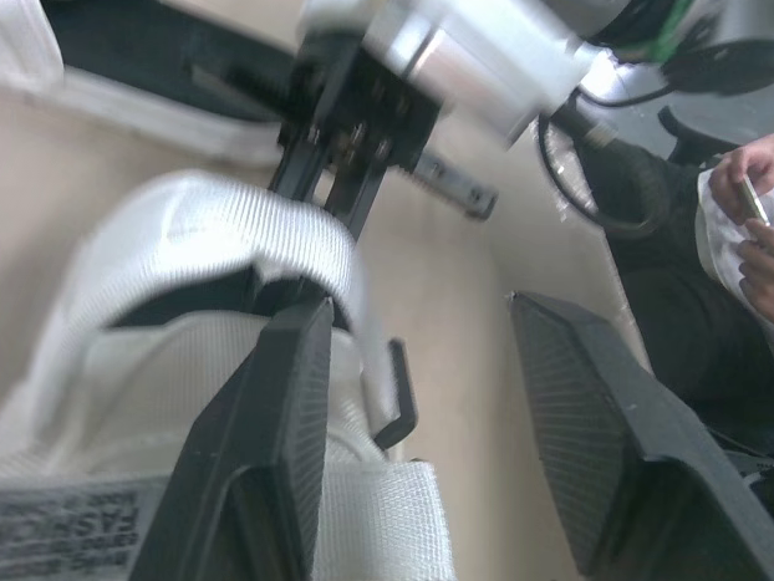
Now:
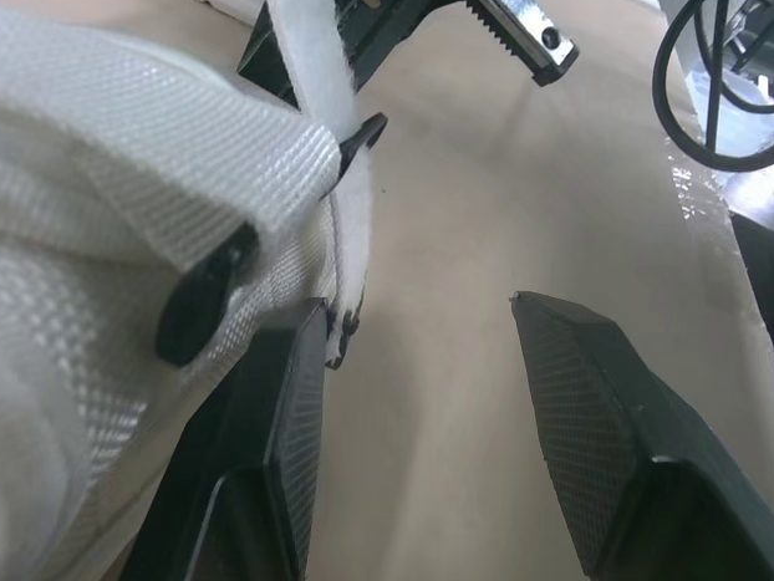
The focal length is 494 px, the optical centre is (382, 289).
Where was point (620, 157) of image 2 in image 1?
[512, 189]
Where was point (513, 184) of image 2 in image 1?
[444, 253]
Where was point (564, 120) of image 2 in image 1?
[463, 160]
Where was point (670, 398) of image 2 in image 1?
on the gripper
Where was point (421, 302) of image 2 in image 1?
[416, 402]
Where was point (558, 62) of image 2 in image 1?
[484, 212]
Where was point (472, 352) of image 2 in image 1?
[459, 432]
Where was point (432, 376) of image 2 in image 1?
[441, 462]
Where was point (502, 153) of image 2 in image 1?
[427, 220]
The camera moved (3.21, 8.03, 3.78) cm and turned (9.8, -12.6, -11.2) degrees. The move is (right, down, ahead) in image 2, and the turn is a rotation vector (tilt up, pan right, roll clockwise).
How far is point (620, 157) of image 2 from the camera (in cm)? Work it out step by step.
Same point in image 1: (512, 189)
Lens distortion: small
Corrected for the turn = (512, 189) rotated by (-9.8, 12.6, 11.2) degrees = (644, 310)
Disparity in y = 310 - 157 = 153 px
Pixels from centre = 310 - 289 = 21 px
Depth = (focal length × move down - pixels from centre × move ahead) / disparity = (494 × 8.03 - 21 × 3.78) / 153 = (3966.82 - 79.38) / 153 = 3887.44 / 153 = 25.4 cm
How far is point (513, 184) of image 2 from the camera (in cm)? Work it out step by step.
Same point in image 1: (444, 253)
Lens distortion: small
Corrected for the turn = (444, 253) rotated by (-9.8, 12.6, 11.2) degrees = (557, 363)
Disparity in y = 363 - 184 = 179 px
Pixels from centre = 363 - 289 = 74 px
Depth = (focal length × move down - pixels from centre × move ahead) / disparity = (494 × 8.03 - 74 × 3.78) / 179 = (3966.82 - 279.72) / 179 = 3687.1 / 179 = 20.6 cm
